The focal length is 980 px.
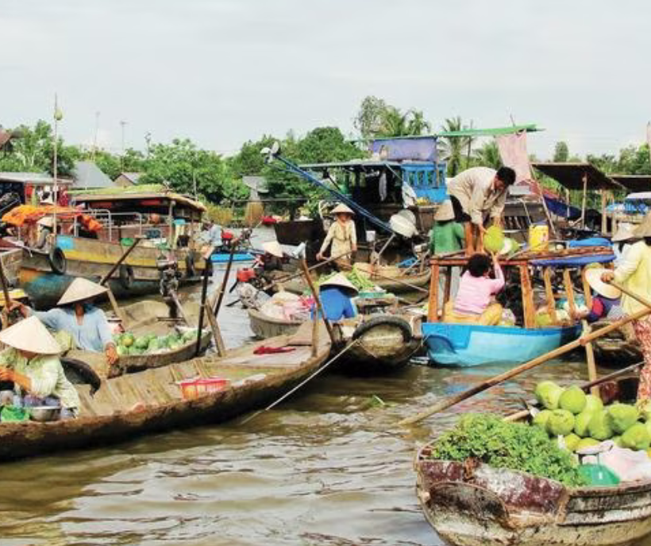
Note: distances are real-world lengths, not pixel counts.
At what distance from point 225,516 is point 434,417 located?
3.06m

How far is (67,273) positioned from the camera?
17.5 meters

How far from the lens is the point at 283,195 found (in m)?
44.8

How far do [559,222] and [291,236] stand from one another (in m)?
6.25

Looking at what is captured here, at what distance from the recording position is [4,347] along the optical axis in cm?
741

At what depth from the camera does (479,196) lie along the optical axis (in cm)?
1064

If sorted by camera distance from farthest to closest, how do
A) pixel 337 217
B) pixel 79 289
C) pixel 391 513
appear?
pixel 337 217
pixel 79 289
pixel 391 513

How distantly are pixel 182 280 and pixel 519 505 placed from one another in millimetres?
17846

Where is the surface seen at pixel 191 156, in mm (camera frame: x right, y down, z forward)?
(-6067, -5255, 44567)

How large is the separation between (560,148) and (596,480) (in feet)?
137

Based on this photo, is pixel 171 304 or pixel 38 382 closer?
pixel 38 382

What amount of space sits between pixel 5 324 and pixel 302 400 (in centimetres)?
285

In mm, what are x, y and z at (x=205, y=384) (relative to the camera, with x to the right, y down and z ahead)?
(-1015, 938, 8261)

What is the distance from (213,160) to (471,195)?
3611cm

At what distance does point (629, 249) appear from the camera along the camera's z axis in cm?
657

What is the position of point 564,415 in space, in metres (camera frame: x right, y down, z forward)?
(1.36, 0.80, 5.54)

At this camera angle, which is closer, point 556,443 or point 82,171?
point 556,443

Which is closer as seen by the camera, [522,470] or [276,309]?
[522,470]

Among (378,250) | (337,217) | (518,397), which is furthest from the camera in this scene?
(378,250)

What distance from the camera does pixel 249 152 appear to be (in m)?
58.1

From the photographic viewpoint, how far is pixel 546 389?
5855 millimetres

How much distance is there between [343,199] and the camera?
64.9 ft

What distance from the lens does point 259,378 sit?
26.5ft
